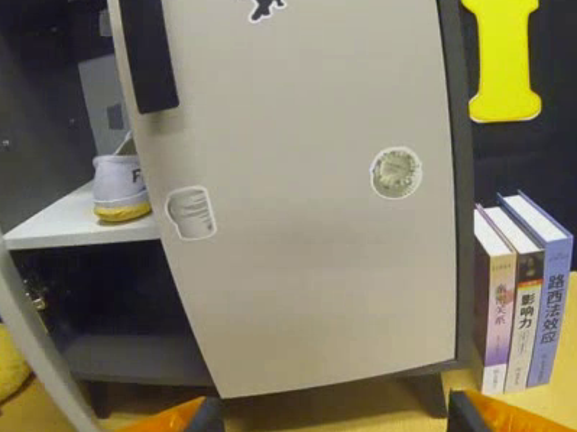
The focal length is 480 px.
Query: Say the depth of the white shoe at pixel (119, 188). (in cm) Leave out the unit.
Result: 44.3
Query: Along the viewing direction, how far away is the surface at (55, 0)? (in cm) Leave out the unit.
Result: 57.6
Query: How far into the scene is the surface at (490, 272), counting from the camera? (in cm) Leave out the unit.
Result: 46.5
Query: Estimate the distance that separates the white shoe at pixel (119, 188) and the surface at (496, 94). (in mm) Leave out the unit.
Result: 697
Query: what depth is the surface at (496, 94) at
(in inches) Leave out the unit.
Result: 30.9
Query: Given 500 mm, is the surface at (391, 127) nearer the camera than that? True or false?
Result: true
